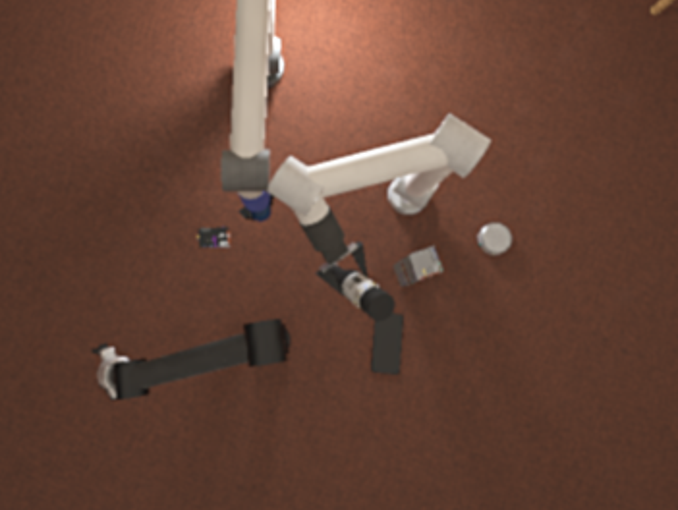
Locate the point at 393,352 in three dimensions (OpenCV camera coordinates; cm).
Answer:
(14.2, 26.0, 161.0)

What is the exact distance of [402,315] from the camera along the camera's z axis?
162.7 cm

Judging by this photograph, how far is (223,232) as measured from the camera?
63.57 inches

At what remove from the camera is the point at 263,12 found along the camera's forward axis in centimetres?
120.6

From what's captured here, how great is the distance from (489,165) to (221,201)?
2.535 feet

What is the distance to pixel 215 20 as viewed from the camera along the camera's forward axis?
1.70 metres

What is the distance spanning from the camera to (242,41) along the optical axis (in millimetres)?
1207

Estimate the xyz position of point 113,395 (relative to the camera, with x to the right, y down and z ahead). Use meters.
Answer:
(-0.497, 0.307, 1.280)

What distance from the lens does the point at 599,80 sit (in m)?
1.79

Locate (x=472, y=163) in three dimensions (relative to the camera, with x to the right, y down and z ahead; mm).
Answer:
(242, -168, 1092)

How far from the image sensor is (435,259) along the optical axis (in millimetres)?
1461

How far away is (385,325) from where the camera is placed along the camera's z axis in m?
1.62

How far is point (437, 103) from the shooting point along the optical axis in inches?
68.12
